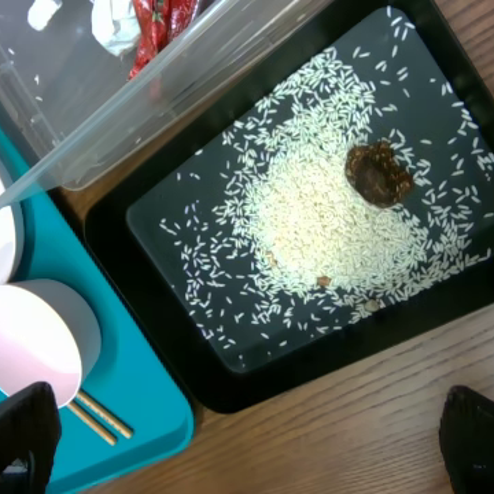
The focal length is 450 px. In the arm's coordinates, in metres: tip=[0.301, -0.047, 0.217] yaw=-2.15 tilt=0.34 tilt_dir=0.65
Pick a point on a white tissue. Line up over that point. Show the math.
White tissue: pixel (115, 22)
Spot straight below the gripper: (353, 200)
Error right in the picture ≈ -0.154 m
Error up in the picture ≈ 0.109 m
Picture right, in the arm's axes = (cos(yaw), sin(yaw)) = (cos(-2.15), sin(-2.15)) = (-0.547, -0.837)
Picture up, in the arm's axes = (-sin(yaw), cos(yaw)) = (0.837, -0.547)
Move = error right × picture right + error up × picture up = -0.154 × (-0.547, -0.837) + 0.109 × (0.837, -0.547) = (0.175, 0.069) m
Goal = tip + move = (0.301, -0.047) + (0.175, 0.069) = (0.476, 0.022) m
Distance to move = √(0.175² + 0.069²) = 0.188 m
Lined up before moving (within 0.02 m)? 0.188 ≥ 0.02, so no
